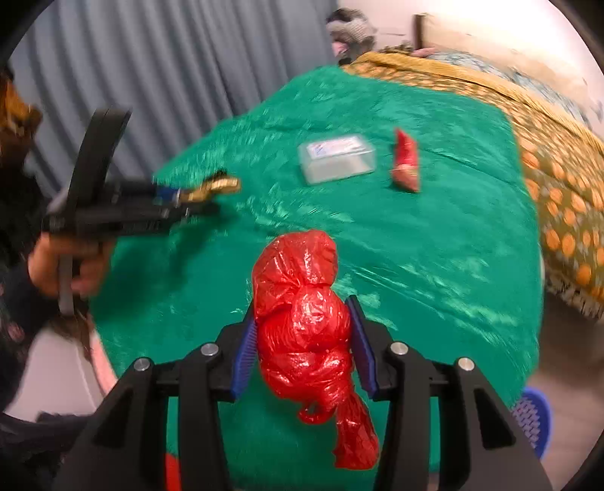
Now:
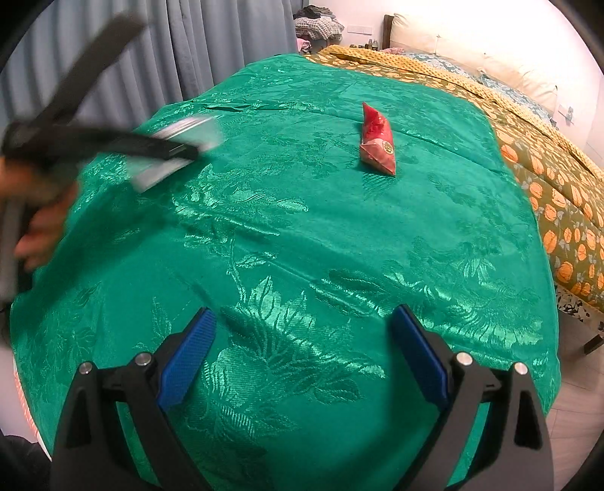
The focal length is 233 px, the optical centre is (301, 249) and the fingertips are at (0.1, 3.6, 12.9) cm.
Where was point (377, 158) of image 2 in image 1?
[404, 180]
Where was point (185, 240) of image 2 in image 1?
[266, 241]
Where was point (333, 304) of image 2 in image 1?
[367, 281]
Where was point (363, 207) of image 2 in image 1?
[392, 218]
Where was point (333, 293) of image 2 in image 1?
[367, 275]
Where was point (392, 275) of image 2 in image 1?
[405, 266]
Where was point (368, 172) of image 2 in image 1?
[397, 190]
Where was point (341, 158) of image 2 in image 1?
[378, 178]
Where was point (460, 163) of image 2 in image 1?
[476, 177]
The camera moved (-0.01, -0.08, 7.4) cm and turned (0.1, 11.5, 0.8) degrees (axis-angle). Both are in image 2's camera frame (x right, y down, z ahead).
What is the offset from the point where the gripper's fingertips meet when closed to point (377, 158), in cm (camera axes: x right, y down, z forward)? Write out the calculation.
In image 1: (404, 180)
Lens distortion: too large to triangulate
Depth by eye ≈ 18.6 cm
Right of the camera ≈ 6.7 cm
Down from the camera ≈ -8.0 cm
Offset = (right, down, depth) - fingertips = (6.7, -8.0, 18.6) - (0.1, 3.6, 12.9) = (6.6, -11.6, 5.7) cm
Would closing now pinch that exact spot? no
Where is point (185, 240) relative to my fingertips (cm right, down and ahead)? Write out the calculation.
In image 1: (266, 241)
Lens distortion: too large to triangulate
Depth by eye ≈ 14.6 cm
Right of the camera ≈ -8.0 cm
Down from the camera ≈ -0.7 cm
Offset = (right, down, depth) - fingertips = (-8.0, -0.7, 14.6) - (0.1, 3.6, 12.9) = (-8.1, -4.3, 1.7) cm
Would closing now pinch that exact spot? no
